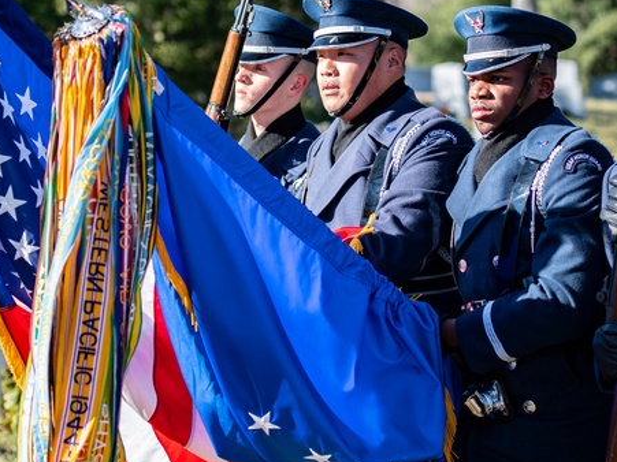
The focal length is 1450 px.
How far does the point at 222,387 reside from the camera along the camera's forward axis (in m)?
4.07

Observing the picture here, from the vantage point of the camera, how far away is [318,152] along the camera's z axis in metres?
5.11

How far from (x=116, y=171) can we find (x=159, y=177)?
0.34m

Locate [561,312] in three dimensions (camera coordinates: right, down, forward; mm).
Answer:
(697, 224, 3986)

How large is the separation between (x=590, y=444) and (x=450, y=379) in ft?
1.50

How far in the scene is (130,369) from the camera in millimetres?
4305

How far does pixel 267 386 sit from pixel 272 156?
165 cm

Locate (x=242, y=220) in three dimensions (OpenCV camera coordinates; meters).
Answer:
(-0.18, -0.03, 4.02)

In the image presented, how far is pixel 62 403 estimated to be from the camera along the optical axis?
349cm

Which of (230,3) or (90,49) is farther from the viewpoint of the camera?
(230,3)

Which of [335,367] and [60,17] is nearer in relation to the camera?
[335,367]

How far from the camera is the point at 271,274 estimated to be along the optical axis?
4034 mm

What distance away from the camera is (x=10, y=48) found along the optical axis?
4469mm

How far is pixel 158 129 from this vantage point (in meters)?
3.90

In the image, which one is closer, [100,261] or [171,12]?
[100,261]

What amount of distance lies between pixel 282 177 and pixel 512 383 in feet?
5.07

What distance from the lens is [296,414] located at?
4.02 meters

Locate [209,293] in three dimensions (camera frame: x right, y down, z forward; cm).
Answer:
(-27, 17, 402)

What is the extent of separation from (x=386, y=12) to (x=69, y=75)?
1.39m

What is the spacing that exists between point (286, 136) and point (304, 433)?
1810mm

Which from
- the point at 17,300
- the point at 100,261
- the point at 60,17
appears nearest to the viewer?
the point at 100,261

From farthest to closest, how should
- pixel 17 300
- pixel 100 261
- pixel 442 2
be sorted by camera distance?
pixel 442 2 > pixel 17 300 > pixel 100 261

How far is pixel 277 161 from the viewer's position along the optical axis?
217 inches
